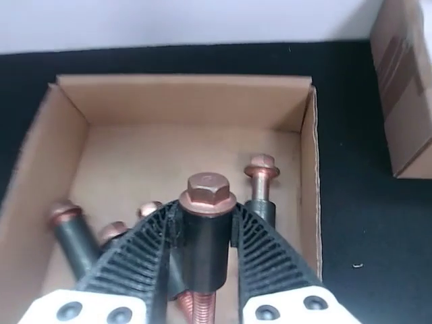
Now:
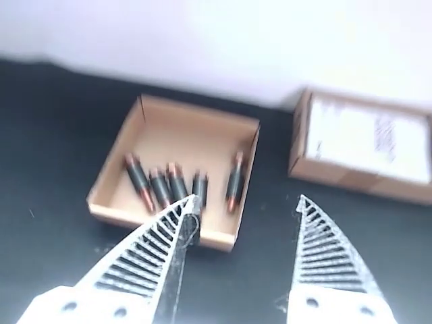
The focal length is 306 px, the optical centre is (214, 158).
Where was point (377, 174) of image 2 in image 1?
out of view
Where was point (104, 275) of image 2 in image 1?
on the gripper
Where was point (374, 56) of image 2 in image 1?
out of view
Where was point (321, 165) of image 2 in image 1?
out of view
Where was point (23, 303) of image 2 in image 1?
out of view
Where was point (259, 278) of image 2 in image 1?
out of view
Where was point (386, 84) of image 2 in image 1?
out of view
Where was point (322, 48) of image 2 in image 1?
out of view
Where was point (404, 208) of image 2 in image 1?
out of view
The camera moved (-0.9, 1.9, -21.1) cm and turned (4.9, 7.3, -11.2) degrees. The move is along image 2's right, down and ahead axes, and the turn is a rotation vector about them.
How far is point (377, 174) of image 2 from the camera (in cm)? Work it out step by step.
Match in image 1: out of view, so can't triangulate
Depth ~ 37.8 cm
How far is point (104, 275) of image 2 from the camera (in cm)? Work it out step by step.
Match in image 1: it moves with the camera, so can't triangulate
Depth ~ 8.5 cm
